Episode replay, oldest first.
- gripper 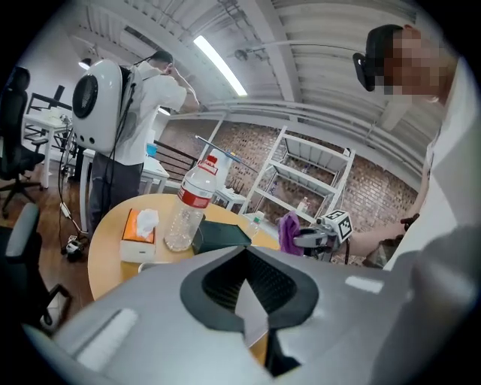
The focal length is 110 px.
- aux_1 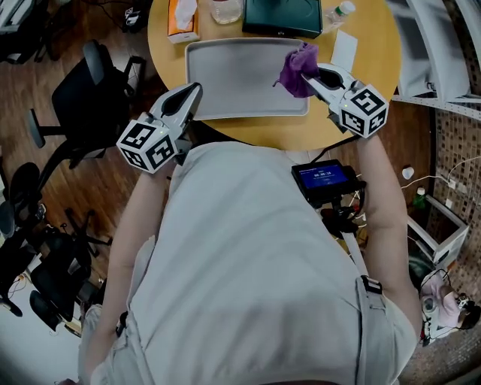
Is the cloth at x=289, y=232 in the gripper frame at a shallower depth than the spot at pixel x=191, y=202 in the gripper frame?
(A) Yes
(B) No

A

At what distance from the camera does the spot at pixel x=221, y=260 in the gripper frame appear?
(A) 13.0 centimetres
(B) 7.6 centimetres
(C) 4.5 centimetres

B

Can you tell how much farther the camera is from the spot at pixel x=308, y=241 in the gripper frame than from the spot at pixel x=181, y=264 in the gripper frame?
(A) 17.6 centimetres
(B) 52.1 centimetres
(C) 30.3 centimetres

A

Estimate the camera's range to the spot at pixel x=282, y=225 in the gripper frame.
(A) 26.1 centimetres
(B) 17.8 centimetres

A

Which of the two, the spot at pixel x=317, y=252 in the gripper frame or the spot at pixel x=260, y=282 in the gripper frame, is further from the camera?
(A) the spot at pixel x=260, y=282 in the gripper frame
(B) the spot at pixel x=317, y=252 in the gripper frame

B

